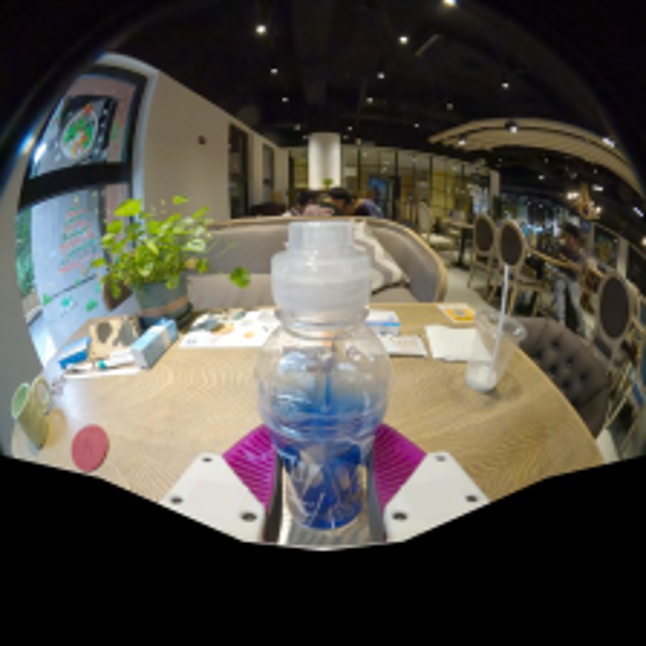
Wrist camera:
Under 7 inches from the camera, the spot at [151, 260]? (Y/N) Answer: N
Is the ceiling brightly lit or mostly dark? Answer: The ceiling is mostly dark, dotted with small bright spotlights.
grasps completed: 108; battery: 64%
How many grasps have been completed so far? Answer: 108 grasps have been completed so far.
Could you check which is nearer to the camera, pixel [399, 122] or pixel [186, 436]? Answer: pixel [186, 436]
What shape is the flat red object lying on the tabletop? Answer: Round, like a disc.
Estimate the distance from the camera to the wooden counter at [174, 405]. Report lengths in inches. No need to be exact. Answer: 12
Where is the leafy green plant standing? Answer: It is in a pot on the wooden table, next to the window side of the room.
